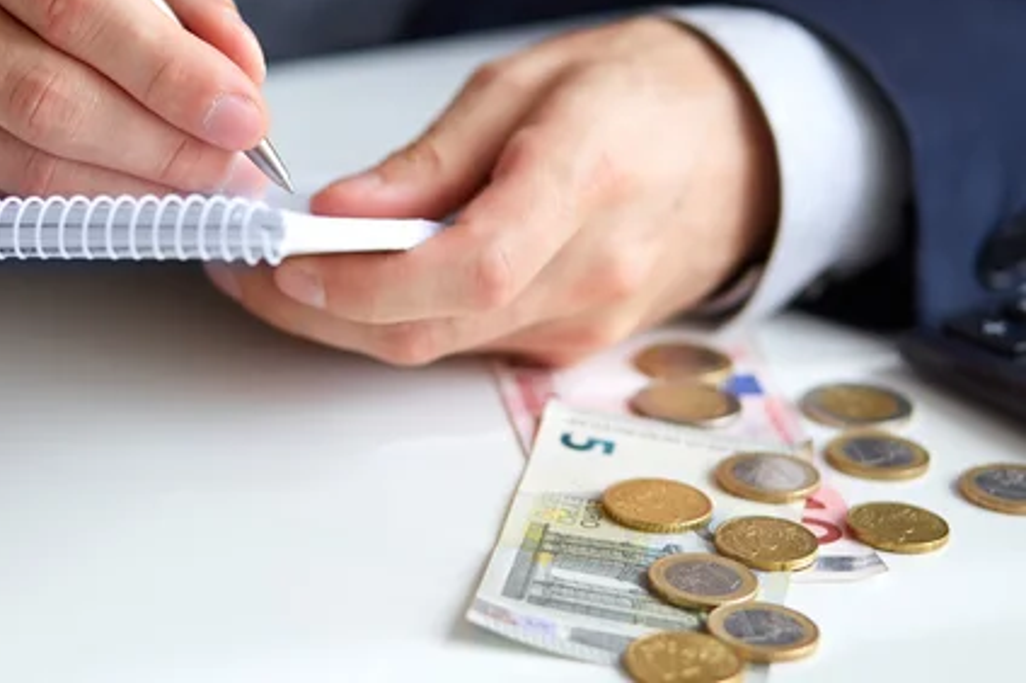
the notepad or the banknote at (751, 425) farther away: the banknote
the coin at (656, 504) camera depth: 55 centimetres
